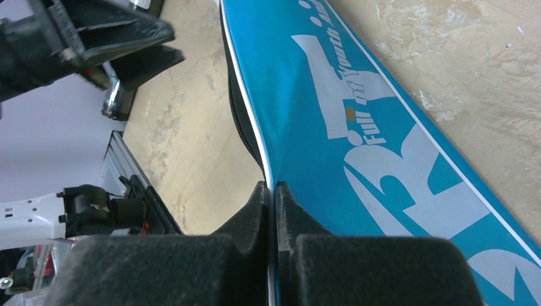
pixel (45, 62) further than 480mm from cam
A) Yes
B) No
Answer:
B)
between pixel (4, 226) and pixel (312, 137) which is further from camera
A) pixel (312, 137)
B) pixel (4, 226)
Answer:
B)
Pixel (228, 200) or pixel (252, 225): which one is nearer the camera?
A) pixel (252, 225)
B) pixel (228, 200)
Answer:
A)
